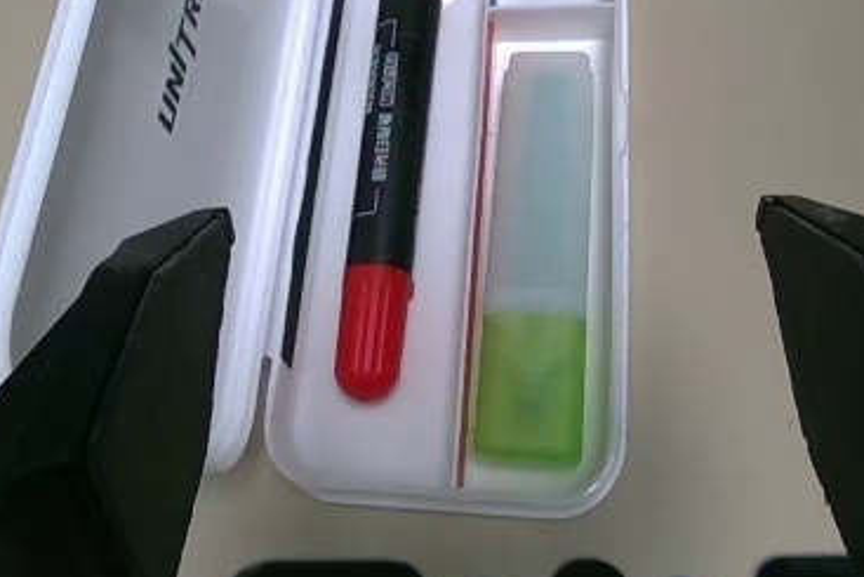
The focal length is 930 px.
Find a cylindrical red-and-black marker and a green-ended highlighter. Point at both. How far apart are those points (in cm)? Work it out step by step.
Cylindrical red-and-black marker: at (387, 199), depth ~ 24.5 cm
Green-ended highlighter: at (533, 349), depth ~ 23.2 cm
Difference in the image plane ~ 5.3 cm
Depth difference = 24.5 - 23.2 = 1.3 cm
Distance = sqrt(difference in the image plane**2 + depth difference**2) = sqrt(5.3**2 + 1.3**2) = 5.5 cm
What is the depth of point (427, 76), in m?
0.27
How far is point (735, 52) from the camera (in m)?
0.26
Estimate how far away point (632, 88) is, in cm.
26.3
